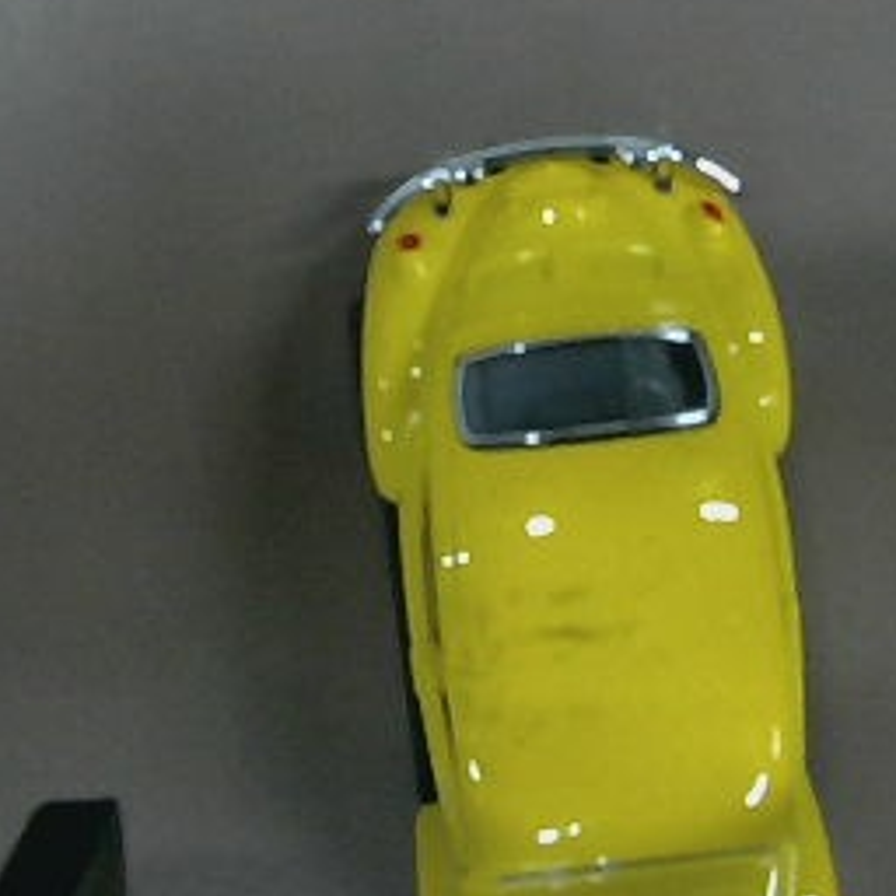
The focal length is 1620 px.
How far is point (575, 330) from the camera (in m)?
0.160
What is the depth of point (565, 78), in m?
0.177
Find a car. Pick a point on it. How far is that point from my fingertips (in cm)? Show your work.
Where the fingertips would meet: pixel (603, 842), depth ≈ 16.0 cm
Car: pixel (575, 351), depth ≈ 16.0 cm
Ahead = object depth - fingertip depth = 16.0 - 16.0 = 0.0 cm
Right of the fingertips ≈ -0.3 cm
Down from the fingertips ≈ -4.9 cm
Straight-line distance = √(ahead² + right² + down²) = √(0.0² + (-0.3)² + (-4.9)²) = 4.9 cm
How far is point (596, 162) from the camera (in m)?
0.172
